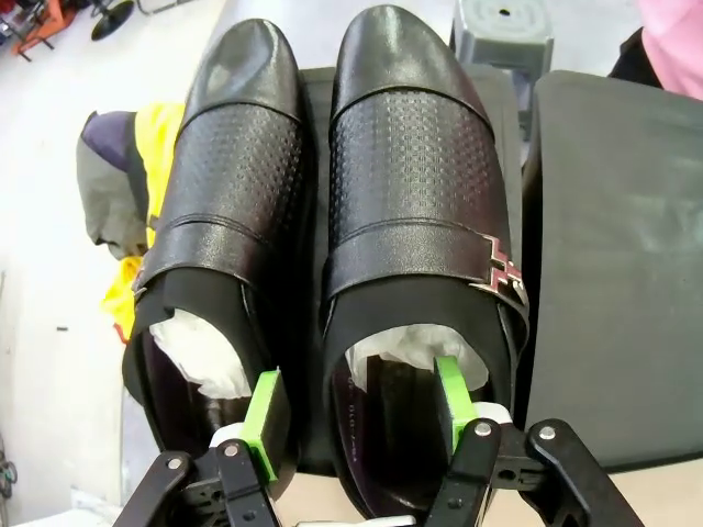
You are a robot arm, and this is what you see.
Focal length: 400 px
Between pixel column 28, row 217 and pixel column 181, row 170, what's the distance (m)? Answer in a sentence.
The direct distance between pixel column 28, row 217 and pixel column 181, row 170 works out to 2.206 m.
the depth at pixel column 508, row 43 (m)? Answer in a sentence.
The photo places pixel column 508, row 43 at a depth of 0.890 m.
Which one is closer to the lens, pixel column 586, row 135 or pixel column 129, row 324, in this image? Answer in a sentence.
Measured from the camera, the closer of pixel column 586, row 135 and pixel column 129, row 324 is pixel column 586, row 135.
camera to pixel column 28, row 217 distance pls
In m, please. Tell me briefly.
The scene depth at pixel column 28, row 217 is 1.604 m.
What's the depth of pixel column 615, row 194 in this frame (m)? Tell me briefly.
Pixel column 615, row 194 sits 0.198 m from the camera.
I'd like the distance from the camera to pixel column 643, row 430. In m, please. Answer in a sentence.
The photo places pixel column 643, row 430 at a depth of 0.196 m.
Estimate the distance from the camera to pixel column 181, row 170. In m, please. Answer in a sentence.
The range from the camera to pixel column 181, row 170 is 0.176 m.
